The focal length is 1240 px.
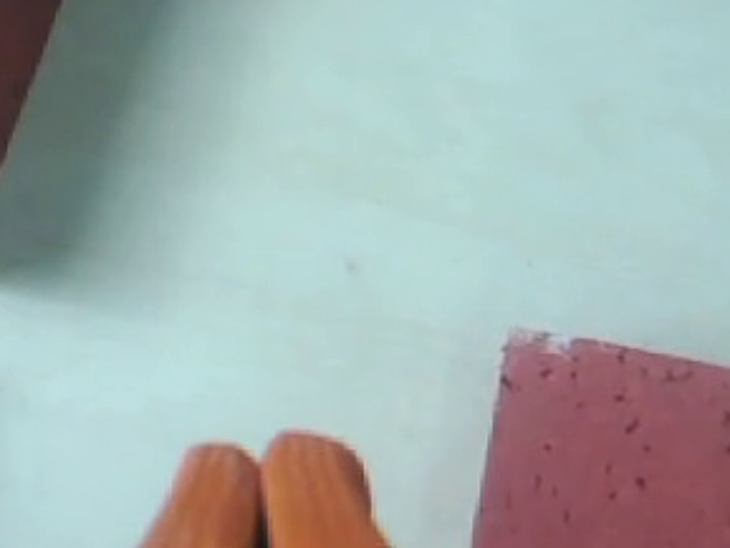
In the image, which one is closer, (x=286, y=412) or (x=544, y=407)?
(x=544, y=407)

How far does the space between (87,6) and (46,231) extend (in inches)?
2.17

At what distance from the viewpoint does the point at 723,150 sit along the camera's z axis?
26.8cm

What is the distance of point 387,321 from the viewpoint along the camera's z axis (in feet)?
0.886

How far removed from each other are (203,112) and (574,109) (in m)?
0.083

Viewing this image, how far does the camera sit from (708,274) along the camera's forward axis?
0.264 meters

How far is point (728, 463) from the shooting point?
0.690 ft

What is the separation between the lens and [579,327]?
26.6cm

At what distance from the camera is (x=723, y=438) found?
0.211 metres

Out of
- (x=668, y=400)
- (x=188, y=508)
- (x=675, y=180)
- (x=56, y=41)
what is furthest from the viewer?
(x=56, y=41)

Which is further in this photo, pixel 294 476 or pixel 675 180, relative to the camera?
pixel 675 180

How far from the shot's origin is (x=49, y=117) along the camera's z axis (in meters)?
0.287

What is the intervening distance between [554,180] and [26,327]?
0.401ft

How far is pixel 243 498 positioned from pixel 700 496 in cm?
12.7

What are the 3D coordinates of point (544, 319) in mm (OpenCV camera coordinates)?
(38, 9, 267)

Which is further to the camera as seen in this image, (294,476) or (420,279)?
(420,279)

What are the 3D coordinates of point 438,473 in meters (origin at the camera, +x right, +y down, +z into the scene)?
(0.015, 0.041, 0.264)

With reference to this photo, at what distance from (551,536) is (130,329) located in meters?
0.110

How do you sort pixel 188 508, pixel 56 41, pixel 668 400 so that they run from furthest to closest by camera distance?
pixel 56 41, pixel 668 400, pixel 188 508

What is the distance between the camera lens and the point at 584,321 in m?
0.266

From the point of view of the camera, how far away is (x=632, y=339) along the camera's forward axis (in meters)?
0.264

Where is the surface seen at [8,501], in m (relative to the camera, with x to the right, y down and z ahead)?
(-0.079, 0.050, 0.274)

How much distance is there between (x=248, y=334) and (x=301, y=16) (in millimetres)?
74
